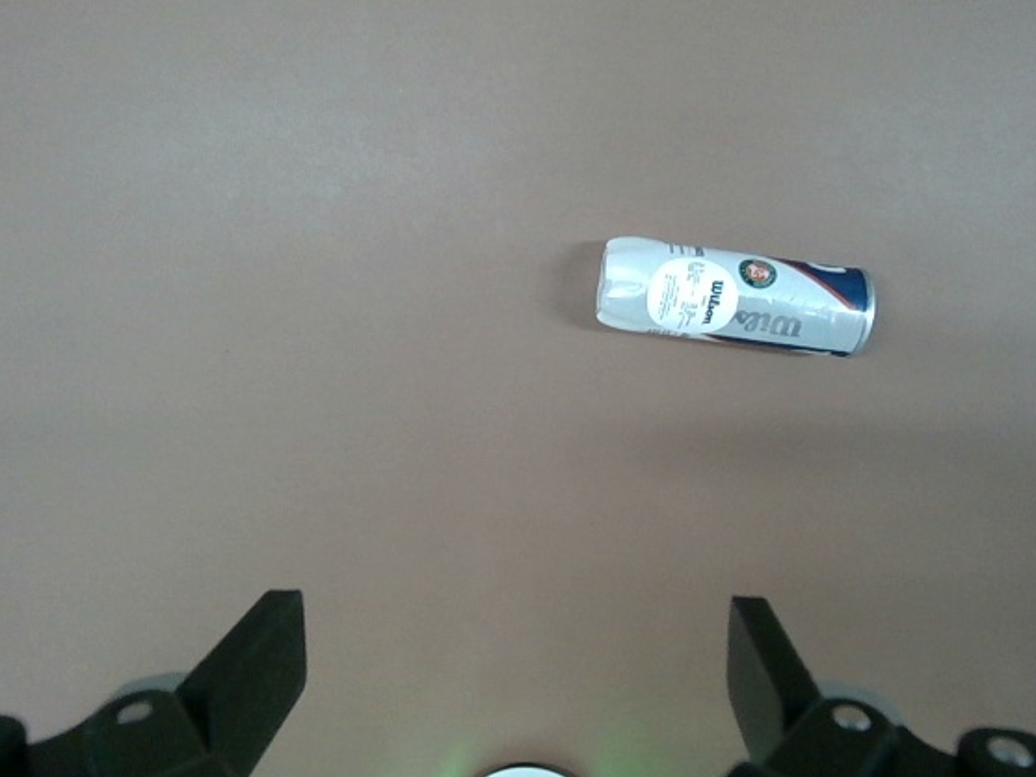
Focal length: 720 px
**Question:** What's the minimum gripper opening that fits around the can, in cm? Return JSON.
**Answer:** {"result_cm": 7}

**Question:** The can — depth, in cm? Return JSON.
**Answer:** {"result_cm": 55}

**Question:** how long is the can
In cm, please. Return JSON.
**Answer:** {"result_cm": 21}

